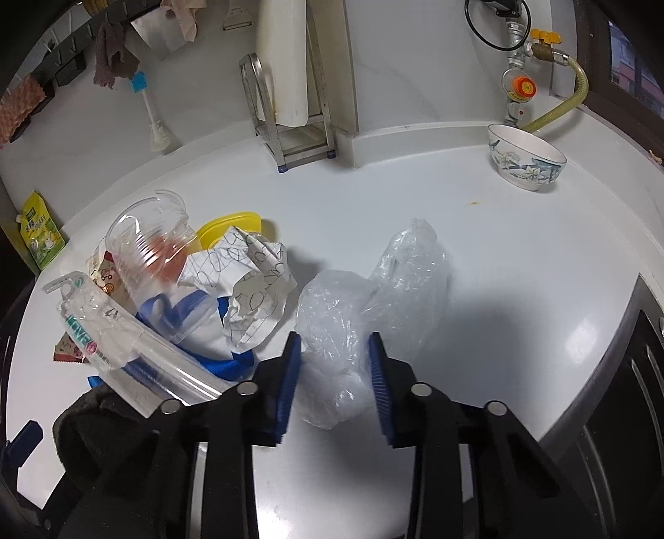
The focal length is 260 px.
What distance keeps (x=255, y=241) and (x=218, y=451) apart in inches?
4.54

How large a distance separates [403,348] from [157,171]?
0.544 meters

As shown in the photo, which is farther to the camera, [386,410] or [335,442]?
[335,442]

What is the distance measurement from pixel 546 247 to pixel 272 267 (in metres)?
0.247

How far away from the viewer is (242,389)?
76 mm

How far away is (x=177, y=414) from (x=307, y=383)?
0.067 metres

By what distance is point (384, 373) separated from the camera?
89 mm

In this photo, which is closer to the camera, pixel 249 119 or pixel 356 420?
pixel 356 420

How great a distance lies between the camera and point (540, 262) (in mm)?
174

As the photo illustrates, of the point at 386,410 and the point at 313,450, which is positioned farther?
the point at 313,450

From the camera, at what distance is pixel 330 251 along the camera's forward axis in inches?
8.06

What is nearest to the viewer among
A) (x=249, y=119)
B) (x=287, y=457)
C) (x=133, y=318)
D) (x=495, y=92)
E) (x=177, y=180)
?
(x=287, y=457)

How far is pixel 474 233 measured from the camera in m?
0.202

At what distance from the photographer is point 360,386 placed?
115 mm

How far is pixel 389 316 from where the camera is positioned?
13.8 centimetres

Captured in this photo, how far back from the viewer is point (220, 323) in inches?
6.82

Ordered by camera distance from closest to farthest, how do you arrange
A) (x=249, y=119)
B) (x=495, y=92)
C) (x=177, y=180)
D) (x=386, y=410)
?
(x=386, y=410)
(x=495, y=92)
(x=177, y=180)
(x=249, y=119)

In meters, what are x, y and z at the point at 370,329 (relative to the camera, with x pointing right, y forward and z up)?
(0.019, 0.128, -0.024)

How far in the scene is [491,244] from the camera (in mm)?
192

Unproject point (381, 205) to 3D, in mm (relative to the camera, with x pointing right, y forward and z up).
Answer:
(46, 238, 75)

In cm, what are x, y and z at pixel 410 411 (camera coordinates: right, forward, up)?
(2.4, 7.0, -4.0)

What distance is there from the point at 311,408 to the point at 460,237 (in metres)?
0.180
